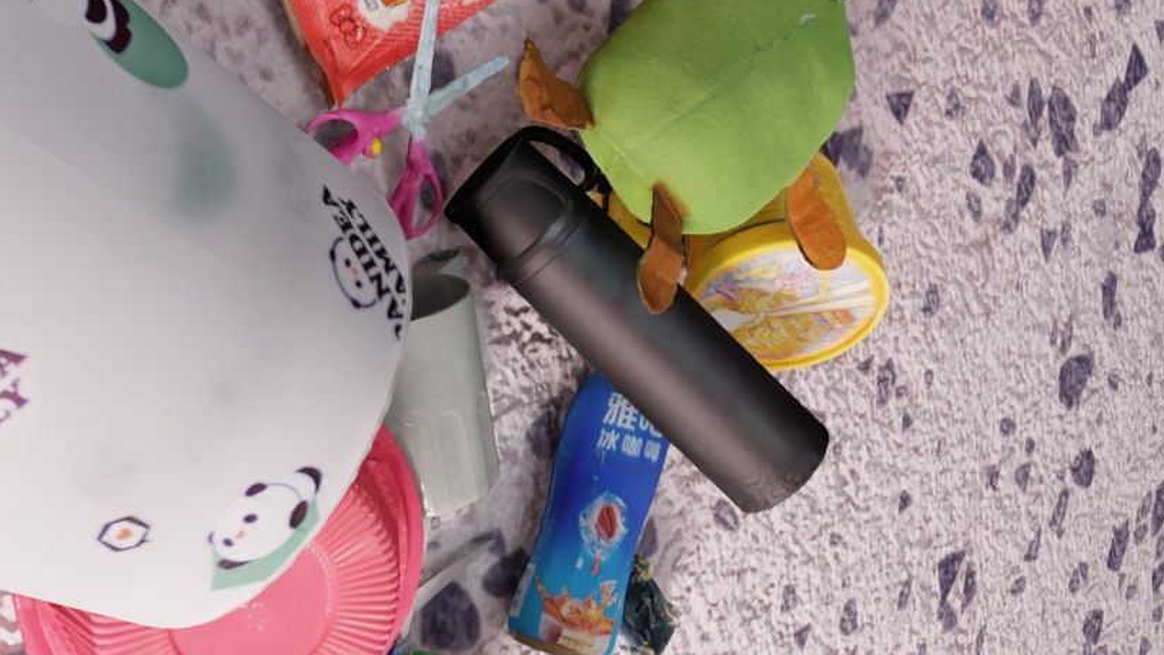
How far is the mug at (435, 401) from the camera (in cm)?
67.7
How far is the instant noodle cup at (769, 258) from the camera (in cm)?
79.4
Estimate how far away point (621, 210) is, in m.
0.78
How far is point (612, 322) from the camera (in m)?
0.69
